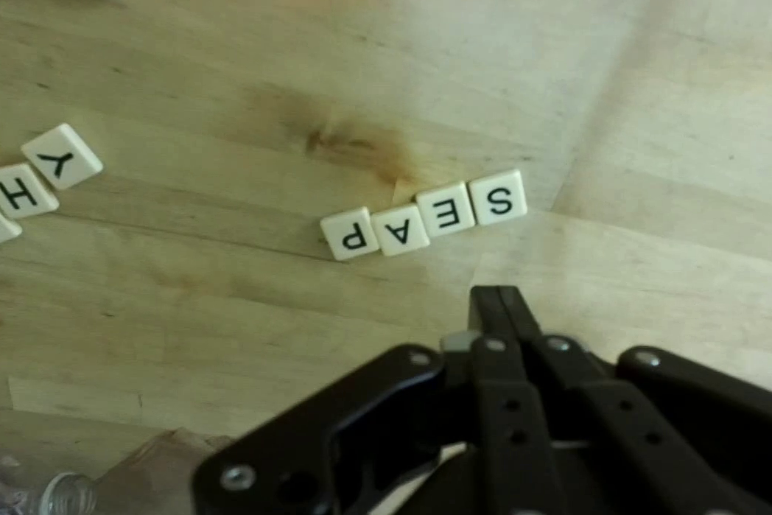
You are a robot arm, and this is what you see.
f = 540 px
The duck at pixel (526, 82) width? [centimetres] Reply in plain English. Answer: I don't see the duck anywhere in the frame.
Where in the image can you see a tile? Answer: (400, 230)
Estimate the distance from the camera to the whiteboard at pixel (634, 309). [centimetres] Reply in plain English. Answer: No whiteboard in view, so I can't say.
